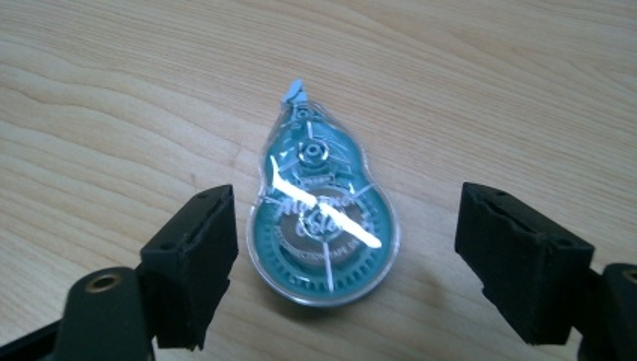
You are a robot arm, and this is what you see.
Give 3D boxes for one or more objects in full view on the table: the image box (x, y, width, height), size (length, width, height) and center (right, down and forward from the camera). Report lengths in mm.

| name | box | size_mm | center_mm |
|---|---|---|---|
| teal correction tape dispenser | [246, 80, 154, 227] | [87, 51, 17] | [-6, 3, 125] |

